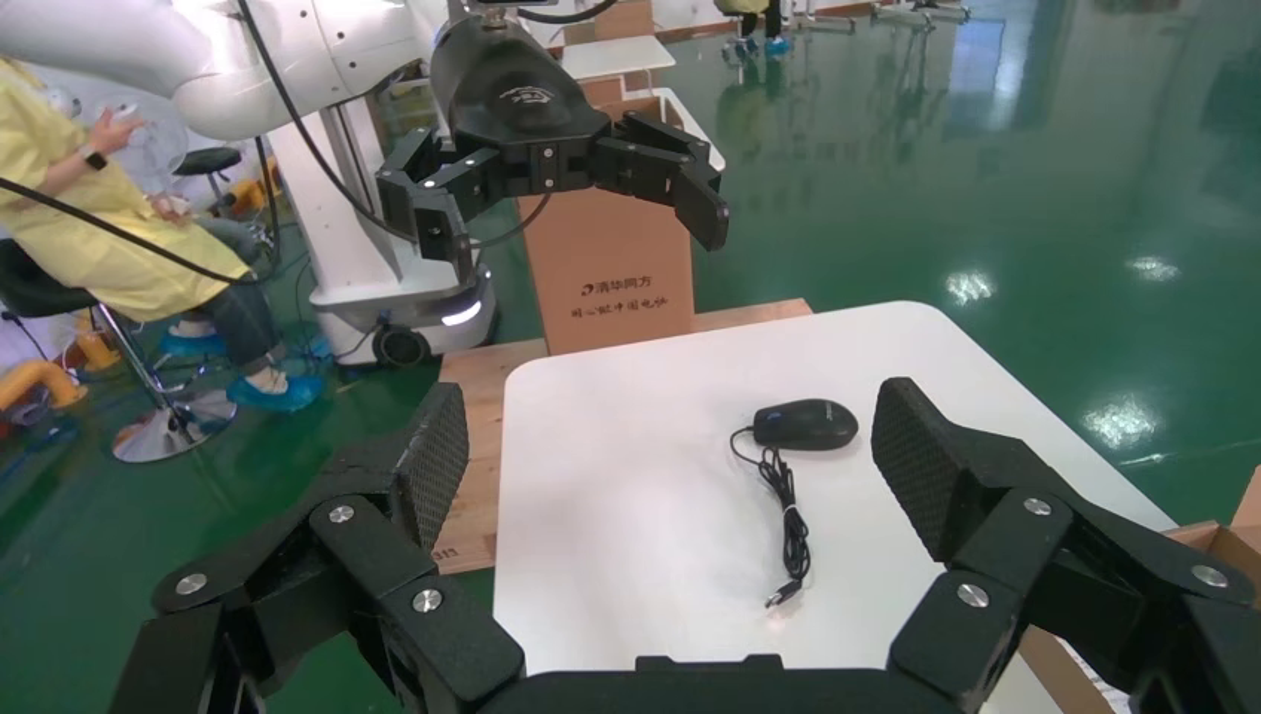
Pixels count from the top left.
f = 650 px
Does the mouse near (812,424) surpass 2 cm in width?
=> yes
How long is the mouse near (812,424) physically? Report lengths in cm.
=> approx. 10.7 cm
